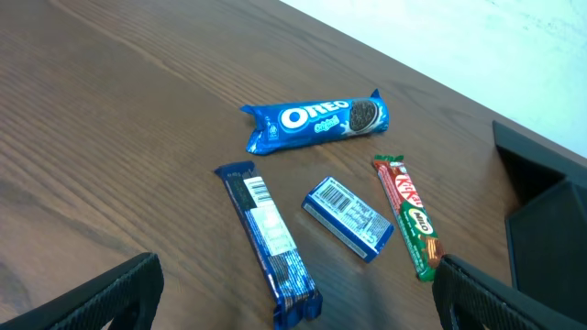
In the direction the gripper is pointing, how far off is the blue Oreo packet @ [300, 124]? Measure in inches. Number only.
8.5
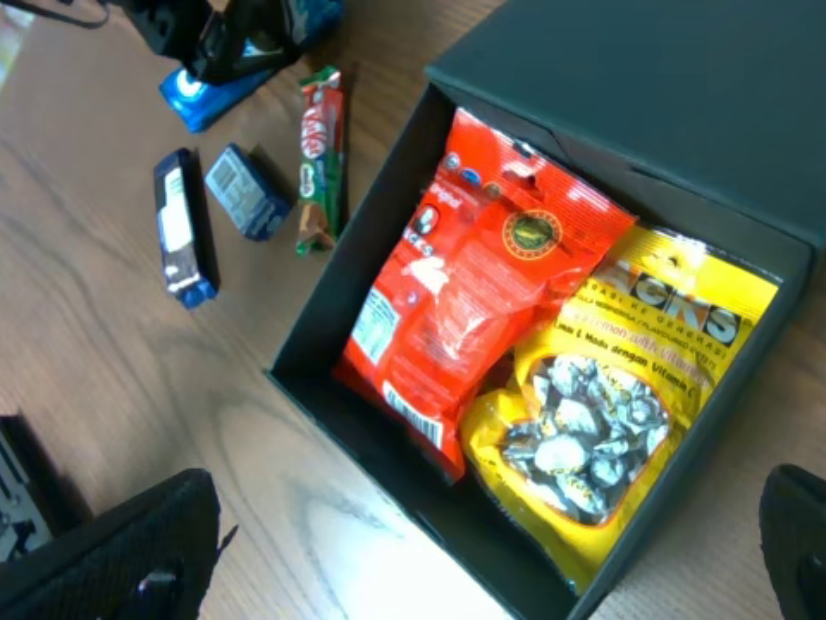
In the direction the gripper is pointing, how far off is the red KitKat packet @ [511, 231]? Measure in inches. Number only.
7.5
